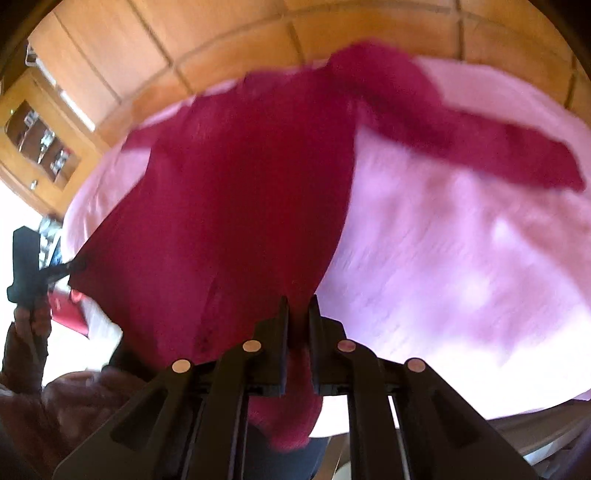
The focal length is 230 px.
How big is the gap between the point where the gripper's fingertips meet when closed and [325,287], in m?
0.044

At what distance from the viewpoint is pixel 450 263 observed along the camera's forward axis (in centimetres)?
13.6

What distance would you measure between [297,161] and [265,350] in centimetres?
17.5

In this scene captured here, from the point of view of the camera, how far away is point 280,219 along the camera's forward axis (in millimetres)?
184

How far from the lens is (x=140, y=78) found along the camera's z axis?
0.489 m

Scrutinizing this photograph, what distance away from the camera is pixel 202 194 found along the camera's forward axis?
0.236 m

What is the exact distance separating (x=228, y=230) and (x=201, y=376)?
148 mm

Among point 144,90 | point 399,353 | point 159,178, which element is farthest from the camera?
point 144,90

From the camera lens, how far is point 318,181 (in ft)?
0.629

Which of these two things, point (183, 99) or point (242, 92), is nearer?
point (242, 92)

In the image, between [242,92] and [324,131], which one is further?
[242,92]

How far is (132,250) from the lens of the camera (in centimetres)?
24.5

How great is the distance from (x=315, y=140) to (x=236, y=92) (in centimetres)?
25.2

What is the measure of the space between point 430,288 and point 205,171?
0.263 metres

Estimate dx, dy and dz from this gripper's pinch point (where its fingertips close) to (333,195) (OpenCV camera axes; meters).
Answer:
(0.032, -0.078, 0.055)

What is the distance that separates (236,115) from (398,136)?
23.0 centimetres

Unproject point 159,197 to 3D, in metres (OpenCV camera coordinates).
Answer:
(-0.183, -0.066, 0.269)

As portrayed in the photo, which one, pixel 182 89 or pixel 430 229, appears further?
pixel 182 89

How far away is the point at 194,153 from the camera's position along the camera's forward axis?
0.286m

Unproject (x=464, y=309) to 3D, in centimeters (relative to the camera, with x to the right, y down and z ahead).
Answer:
(11.7, 4.3, 11.9)

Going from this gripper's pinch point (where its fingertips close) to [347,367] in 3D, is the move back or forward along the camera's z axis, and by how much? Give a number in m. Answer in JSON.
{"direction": "back", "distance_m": 0.057}

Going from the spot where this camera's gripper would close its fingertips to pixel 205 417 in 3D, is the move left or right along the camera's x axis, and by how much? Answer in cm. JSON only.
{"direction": "left", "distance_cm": 2.5}

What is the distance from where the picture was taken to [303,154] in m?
0.209

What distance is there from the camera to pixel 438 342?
118mm

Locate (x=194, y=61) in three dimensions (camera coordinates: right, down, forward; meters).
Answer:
(-0.279, -0.523, 0.444)

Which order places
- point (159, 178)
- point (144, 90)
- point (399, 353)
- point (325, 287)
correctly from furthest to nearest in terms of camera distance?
point (144, 90), point (159, 178), point (325, 287), point (399, 353)

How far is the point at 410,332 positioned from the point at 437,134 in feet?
0.669
